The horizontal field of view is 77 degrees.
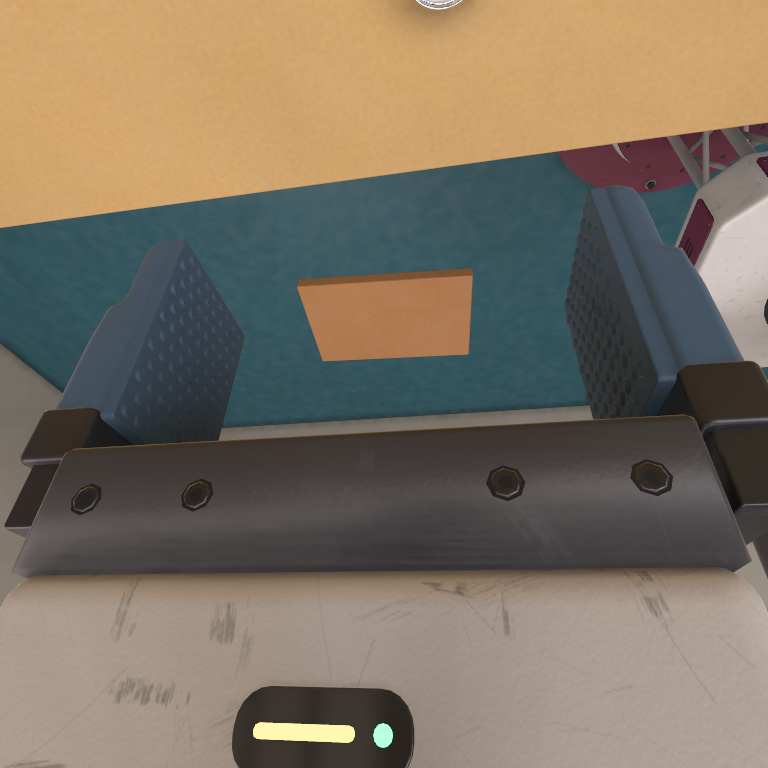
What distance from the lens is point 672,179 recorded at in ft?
3.93

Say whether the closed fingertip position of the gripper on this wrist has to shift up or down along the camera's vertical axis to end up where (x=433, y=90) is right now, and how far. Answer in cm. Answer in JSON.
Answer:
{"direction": "up", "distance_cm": 21.5}

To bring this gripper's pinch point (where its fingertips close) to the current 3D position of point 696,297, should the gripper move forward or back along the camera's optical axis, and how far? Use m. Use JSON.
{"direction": "back", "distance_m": 0.045}

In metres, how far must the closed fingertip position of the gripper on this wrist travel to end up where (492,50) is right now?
0.35

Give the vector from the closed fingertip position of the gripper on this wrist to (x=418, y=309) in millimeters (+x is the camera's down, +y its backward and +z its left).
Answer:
(-60, -448, -40)

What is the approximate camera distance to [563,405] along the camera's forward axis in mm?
2132

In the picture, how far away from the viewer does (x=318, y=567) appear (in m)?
0.06

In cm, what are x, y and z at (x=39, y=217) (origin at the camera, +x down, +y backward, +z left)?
(-17.8, -51.4, 36.8)

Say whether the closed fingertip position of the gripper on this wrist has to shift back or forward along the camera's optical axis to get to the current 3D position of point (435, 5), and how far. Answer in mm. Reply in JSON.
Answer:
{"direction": "forward", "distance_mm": 203}

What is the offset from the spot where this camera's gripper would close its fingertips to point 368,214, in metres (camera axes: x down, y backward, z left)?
(-0.449, -1.230, 0.045)

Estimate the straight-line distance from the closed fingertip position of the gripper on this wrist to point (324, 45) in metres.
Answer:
0.34

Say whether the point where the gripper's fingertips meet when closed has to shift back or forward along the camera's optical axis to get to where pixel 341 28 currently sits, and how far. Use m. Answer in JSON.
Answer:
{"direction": "forward", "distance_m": 0.239}

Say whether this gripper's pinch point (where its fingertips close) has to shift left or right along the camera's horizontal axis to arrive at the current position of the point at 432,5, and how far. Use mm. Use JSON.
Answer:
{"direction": "right", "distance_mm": 33}

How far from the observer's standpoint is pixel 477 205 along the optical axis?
1325 mm

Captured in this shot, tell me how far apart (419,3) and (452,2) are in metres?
0.02

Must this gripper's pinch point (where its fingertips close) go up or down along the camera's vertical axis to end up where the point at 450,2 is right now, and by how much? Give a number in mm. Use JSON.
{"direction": "up", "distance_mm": 233}

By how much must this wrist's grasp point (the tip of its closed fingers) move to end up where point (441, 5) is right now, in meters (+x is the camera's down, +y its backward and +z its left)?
(-0.231, -0.203, -0.039)

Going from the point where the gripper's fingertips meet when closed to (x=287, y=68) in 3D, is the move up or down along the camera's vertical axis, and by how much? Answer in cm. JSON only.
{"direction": "up", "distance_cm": 22.7}
